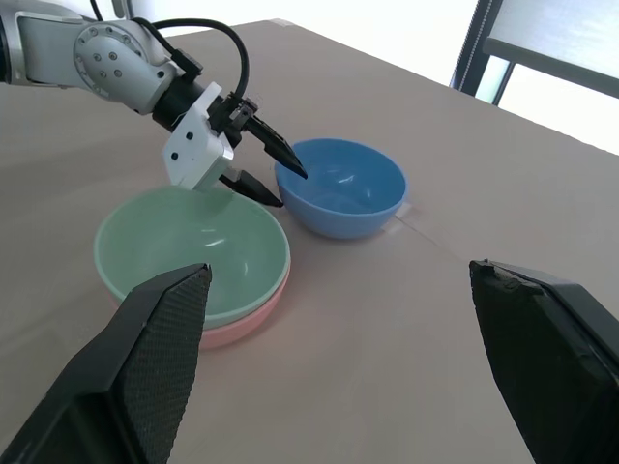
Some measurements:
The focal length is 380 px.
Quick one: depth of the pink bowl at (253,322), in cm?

27.4cm

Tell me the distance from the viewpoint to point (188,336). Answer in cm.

8.4cm

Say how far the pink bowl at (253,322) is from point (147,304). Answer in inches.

8.3in

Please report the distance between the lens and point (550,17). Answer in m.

0.778m

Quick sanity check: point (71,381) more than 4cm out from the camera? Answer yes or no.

Yes

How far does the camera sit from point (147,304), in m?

0.071m

